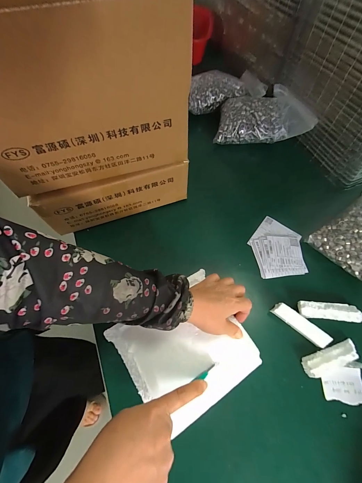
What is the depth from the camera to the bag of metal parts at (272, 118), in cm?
52.9
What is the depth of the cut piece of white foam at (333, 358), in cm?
33.6
